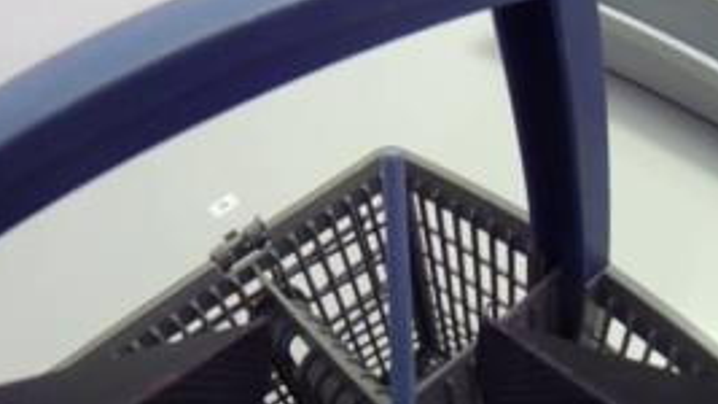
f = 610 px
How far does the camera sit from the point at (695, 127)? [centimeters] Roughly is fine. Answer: 34 cm
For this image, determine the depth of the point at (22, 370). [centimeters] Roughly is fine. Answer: 32 cm
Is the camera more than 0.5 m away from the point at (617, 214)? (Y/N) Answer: N
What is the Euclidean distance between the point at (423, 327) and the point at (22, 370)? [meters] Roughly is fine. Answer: 0.24 m
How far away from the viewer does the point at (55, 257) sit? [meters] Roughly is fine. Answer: 0.38 m
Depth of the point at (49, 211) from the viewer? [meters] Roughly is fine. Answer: 0.43 m
